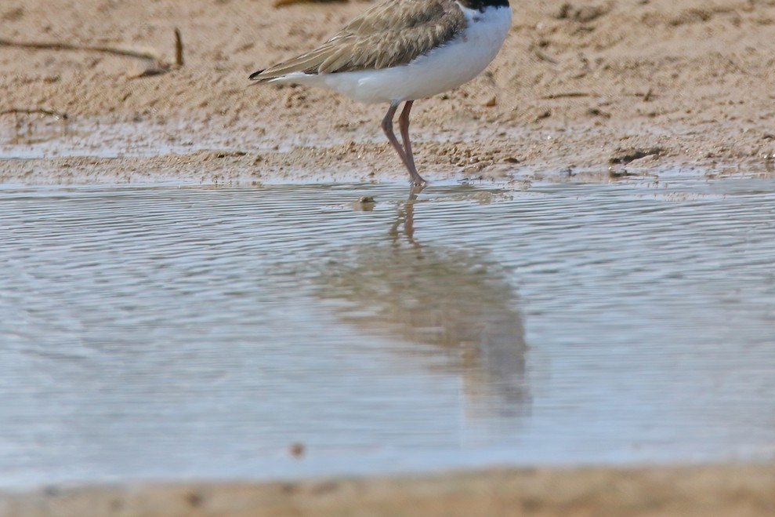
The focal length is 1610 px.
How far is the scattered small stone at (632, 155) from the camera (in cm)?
839.8
